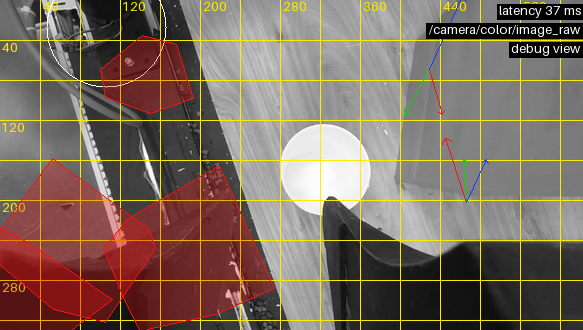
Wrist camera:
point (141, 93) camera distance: 380 mm
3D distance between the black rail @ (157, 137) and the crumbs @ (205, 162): 68 mm
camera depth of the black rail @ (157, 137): 378 mm
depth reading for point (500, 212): 414 mm
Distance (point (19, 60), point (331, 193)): 430 mm
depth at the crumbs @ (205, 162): 396 mm
